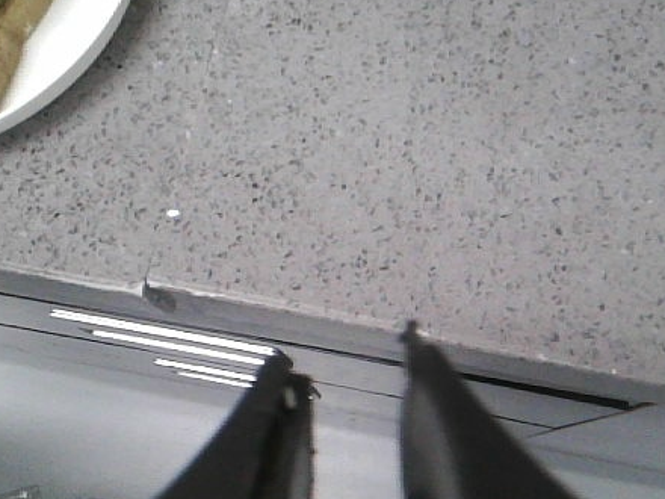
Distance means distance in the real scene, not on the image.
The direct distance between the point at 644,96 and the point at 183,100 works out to 17.0 cm.
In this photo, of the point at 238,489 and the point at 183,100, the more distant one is the point at 183,100.
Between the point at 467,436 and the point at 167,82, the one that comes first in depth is the point at 467,436.
